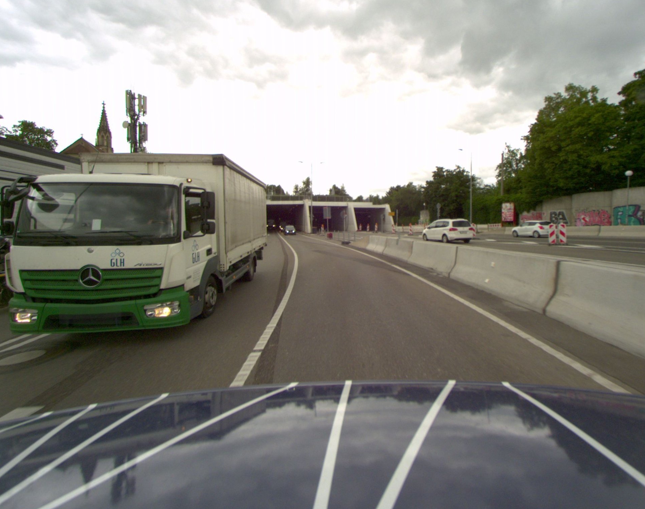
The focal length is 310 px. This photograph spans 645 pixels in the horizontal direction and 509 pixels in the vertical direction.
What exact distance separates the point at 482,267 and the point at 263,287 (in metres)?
5.77

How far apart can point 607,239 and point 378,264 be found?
64.2 feet

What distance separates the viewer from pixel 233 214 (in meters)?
6.78

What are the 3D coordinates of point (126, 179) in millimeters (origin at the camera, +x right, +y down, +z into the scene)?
(-3683, -1447, 6031)

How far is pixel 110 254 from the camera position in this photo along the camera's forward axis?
14.5 ft

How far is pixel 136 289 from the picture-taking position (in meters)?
4.46

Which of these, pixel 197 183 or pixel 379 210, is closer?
pixel 197 183

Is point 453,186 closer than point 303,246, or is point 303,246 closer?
point 303,246

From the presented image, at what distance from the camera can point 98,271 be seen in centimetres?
444

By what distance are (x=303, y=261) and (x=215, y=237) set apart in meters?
8.37

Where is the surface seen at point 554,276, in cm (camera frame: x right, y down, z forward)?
(359, 34, 449)

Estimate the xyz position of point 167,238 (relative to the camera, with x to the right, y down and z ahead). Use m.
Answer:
(-2.18, -0.24, 4.55)

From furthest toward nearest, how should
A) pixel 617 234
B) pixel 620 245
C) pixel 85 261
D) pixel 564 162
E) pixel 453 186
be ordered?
pixel 453 186 > pixel 564 162 > pixel 617 234 > pixel 620 245 > pixel 85 261

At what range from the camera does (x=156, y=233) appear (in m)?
5.02

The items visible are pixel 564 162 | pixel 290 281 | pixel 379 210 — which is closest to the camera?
pixel 290 281

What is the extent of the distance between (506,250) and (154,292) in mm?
16184

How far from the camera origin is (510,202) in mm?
41144

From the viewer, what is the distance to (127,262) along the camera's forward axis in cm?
443

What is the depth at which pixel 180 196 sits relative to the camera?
474cm

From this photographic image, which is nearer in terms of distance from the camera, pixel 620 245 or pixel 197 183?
pixel 197 183

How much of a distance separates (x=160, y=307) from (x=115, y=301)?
1.96ft

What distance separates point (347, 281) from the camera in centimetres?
928

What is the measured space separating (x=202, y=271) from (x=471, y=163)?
140 ft
